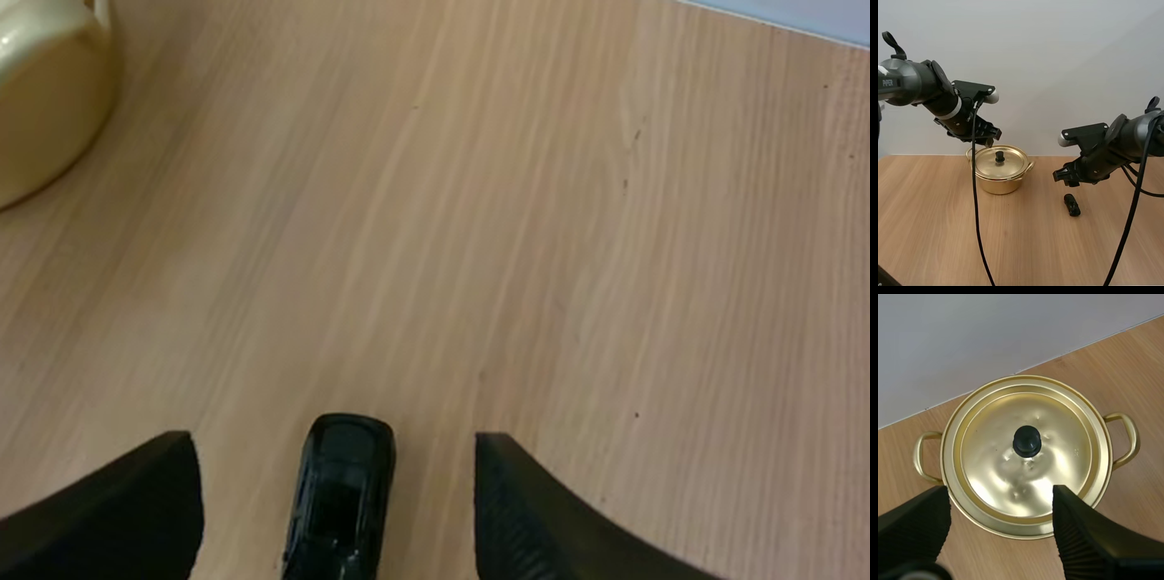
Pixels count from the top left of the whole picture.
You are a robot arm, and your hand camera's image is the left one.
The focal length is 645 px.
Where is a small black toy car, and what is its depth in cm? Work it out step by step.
Position in the image: (335, 535)
Opposite edges: (289, 529), (383, 544)
Size in pixels = √((383 − 289)² + (544 − 529)²) = 95 px
Real size ≈ 2.7 cm
Distance = focal length × real size / size in pixels = 645 × 2.7 / 95 = 18.3 cm
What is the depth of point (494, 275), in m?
0.229
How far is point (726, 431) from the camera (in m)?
0.213
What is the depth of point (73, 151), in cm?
23.0
